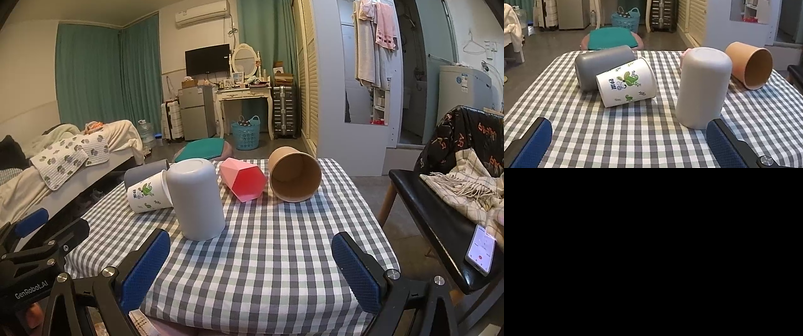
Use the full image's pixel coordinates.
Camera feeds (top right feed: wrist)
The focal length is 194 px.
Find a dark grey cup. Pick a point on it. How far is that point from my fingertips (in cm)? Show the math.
Where the fingertips would meet: pixel (627, 116), depth ≈ 13.1 cm
Dark grey cup: pixel (601, 68), depth ≈ 31.9 cm
Forward = object depth − fingertip depth = 31.9 − 13.1 = 18.8 cm
Right of the fingertips ≈ -4.4 cm
Down from the fingertips ≈ -2.9 cm
Total distance = √(forward² + right² + down²) = √(18.8² + (-4.4)² + (-2.9)²) = 19.5 cm
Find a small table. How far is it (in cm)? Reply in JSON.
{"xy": [636, 152], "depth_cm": 21.6}
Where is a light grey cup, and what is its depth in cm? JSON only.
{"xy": [703, 88], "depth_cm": 22.7}
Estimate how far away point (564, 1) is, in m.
2.523
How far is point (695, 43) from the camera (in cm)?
175.1
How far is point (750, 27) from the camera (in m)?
1.328
